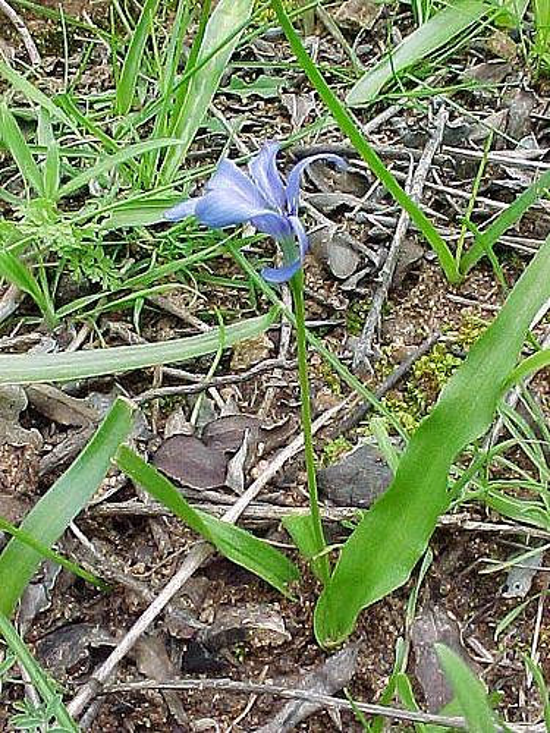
* **depth of the flower with violet petals at column 257, row 204:** 48.4 cm.
* **line length the flower with violet petals at column 257, row 204 to the broad green leaf at column 213, row 525:** 11.9 cm.
* **pixel column 547, row 283 → the dry twig at column 395, row 247 length:** 13.2 cm.
